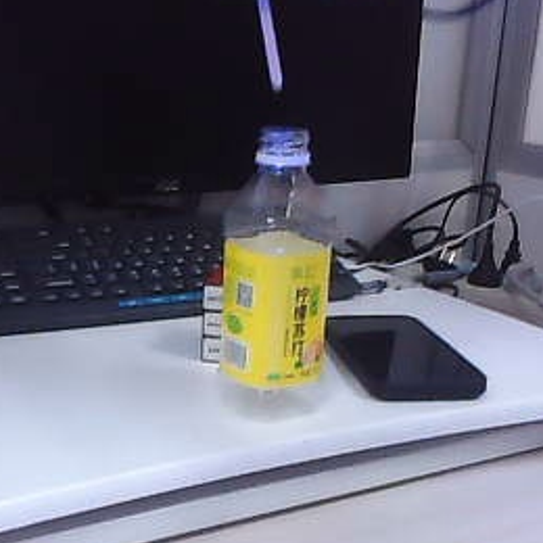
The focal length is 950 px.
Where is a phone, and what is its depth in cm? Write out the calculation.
Position in the image: (397, 358)
Opposite edges: (339, 358), (464, 358)
Apparent span = 464 - 339 = 125 px
Real span ≈ 9.0 cm
Depth = focal length × real span / apparent span = 950 × 9.0 / 125 = 68.4 cm
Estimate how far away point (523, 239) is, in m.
1.05
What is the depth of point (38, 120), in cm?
79.6
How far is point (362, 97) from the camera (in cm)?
91.7
